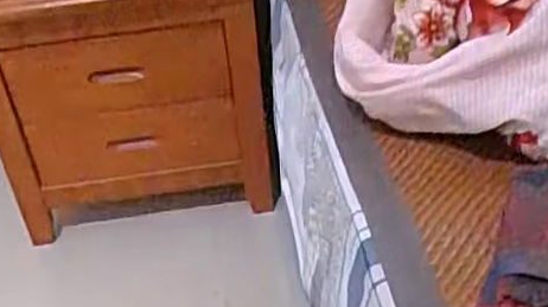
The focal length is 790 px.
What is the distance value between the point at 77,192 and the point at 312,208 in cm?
74.0

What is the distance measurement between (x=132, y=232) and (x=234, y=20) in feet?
1.659

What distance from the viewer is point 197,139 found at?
1.469 m

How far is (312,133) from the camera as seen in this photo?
93.0 cm

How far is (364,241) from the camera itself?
0.796 meters

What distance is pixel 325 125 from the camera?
913 millimetres

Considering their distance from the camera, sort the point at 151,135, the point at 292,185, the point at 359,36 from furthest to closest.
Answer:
the point at 151,135
the point at 292,185
the point at 359,36

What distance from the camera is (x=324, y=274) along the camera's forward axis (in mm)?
952

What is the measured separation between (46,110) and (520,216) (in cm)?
100.0

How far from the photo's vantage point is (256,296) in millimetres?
1582

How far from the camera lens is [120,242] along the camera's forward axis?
5.173 feet

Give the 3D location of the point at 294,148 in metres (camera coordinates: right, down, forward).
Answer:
(0.026, -0.006, 1.015)

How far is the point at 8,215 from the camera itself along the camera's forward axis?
5.303 feet

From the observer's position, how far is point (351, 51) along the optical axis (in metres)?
0.844

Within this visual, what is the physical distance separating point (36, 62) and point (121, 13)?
0.207m

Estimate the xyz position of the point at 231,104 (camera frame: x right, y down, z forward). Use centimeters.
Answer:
(-7.5, -8.6, 140.4)

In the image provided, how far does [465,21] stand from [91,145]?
2.859ft

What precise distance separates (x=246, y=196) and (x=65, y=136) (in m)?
0.361

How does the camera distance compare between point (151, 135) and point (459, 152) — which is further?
point (151, 135)

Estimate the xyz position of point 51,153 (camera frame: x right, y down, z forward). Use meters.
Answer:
(-0.430, 0.000, 1.514)

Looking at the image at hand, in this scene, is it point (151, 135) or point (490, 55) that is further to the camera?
point (151, 135)

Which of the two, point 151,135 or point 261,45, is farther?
point 151,135

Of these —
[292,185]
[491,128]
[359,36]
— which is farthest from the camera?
[292,185]
